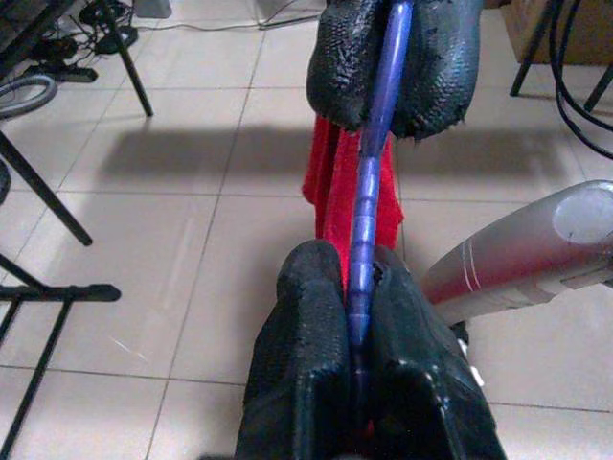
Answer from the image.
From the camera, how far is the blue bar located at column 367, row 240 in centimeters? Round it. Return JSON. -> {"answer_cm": 8}
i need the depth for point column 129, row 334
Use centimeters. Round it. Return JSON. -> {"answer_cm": 89}
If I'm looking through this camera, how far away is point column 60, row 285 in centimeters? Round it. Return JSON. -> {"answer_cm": 97}
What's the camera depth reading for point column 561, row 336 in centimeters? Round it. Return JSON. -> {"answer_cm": 84}
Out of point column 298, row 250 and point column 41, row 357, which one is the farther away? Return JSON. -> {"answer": "point column 41, row 357"}
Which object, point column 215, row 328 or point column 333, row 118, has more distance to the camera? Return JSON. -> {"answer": "point column 215, row 328"}
